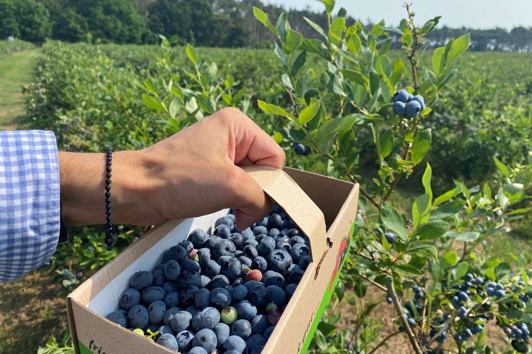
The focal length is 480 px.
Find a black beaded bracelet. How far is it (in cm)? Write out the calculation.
Pixel: (107, 201)
Opposite edges: (108, 147), (108, 250)
Size in the image = 250 − 147 = 103 px
Real size ≈ 8.2 cm
Distance = focal length × real size ÷ size in the image = 480 × 8.2 ÷ 103 = 38.2 cm
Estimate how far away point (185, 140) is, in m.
0.37
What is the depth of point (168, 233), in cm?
39.6
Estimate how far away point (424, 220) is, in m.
0.42
